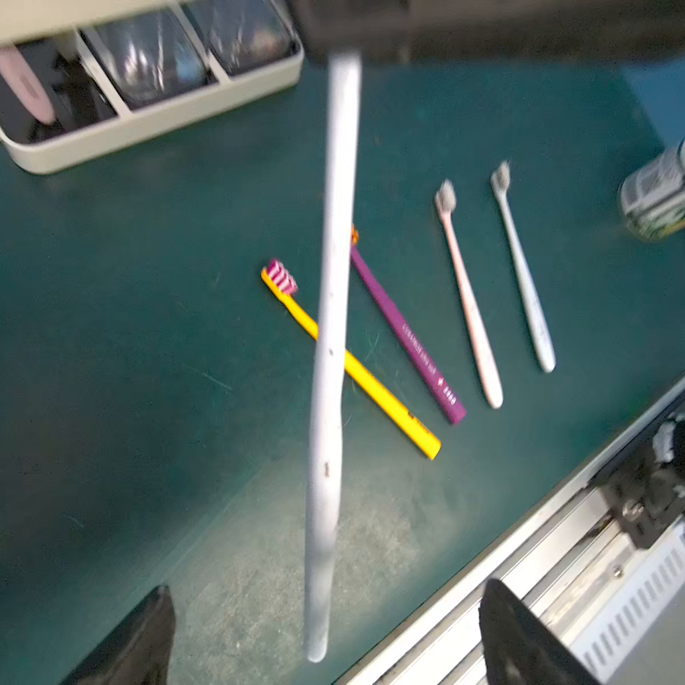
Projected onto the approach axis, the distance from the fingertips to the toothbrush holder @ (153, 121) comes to 0.24m.
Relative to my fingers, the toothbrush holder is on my left.
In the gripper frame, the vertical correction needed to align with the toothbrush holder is 0.11m up.
